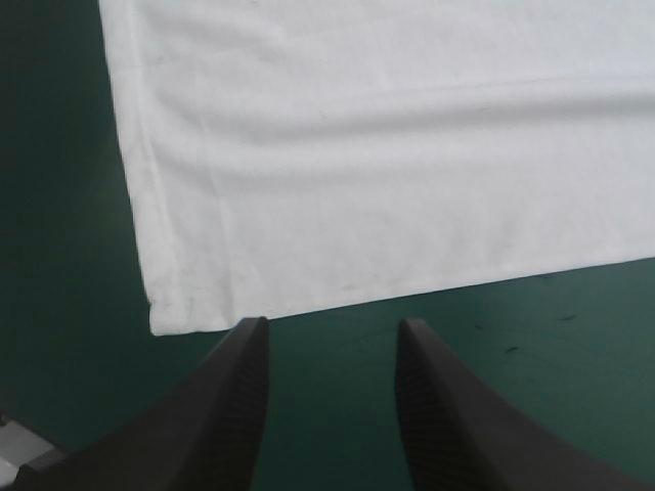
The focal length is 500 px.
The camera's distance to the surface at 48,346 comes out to 32.0 cm.
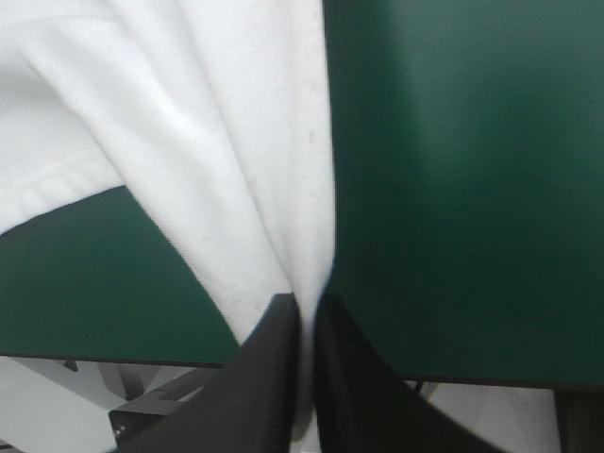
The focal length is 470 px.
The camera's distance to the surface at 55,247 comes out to 23.3 cm.
